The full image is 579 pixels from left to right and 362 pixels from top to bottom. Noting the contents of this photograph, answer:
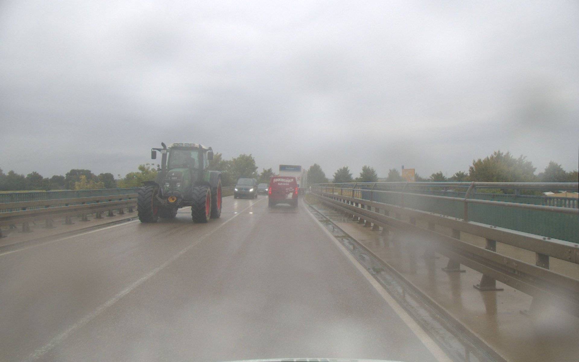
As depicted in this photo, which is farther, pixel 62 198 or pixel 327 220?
pixel 327 220

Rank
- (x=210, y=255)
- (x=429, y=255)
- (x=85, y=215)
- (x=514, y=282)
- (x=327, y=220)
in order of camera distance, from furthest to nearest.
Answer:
(x=327, y=220)
(x=85, y=215)
(x=210, y=255)
(x=429, y=255)
(x=514, y=282)

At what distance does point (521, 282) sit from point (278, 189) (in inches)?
960

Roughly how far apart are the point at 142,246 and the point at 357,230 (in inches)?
243

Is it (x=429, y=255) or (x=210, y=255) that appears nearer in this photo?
(x=429, y=255)

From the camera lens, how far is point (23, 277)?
7.40 m

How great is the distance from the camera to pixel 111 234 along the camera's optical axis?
1363 centimetres

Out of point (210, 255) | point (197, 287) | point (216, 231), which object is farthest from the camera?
point (216, 231)

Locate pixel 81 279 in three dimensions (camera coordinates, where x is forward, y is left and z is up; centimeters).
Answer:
(728, 318, -144)

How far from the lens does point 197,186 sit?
19354 millimetres

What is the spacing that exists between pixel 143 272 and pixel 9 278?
1.94 m

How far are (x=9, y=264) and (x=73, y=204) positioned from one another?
10.2 meters

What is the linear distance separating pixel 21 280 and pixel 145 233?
21.6 feet

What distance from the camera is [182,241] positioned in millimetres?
12016

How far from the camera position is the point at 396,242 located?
1179cm

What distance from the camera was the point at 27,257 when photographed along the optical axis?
9.53 metres

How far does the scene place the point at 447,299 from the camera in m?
6.04

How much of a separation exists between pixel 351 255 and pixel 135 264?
13.8 ft

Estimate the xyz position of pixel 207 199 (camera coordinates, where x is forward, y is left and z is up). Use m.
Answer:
(18.40, 3.27, -0.76)

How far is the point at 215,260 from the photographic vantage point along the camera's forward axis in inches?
364

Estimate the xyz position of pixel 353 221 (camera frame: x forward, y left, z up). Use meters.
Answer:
(17.52, -2.12, -1.48)

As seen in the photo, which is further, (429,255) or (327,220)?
(327,220)

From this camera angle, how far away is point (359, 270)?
26.9ft
